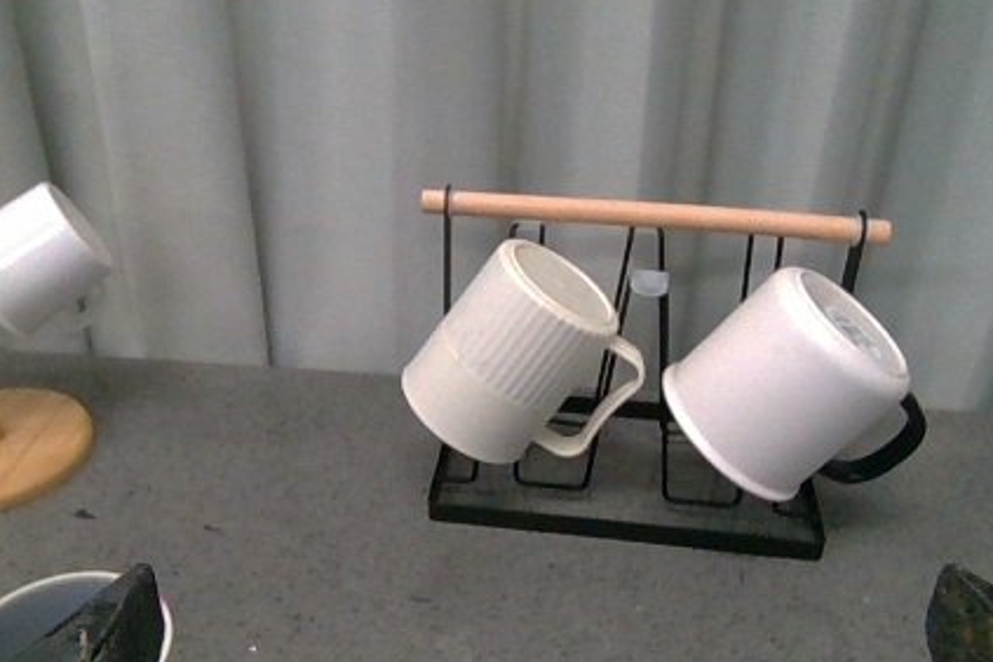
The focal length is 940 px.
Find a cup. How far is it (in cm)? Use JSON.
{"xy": [529, 332], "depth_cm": 45.7}
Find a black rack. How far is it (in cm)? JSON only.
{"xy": [639, 487], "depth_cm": 56.7}
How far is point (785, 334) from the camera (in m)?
0.439
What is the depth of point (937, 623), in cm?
9.8
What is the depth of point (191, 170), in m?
0.611
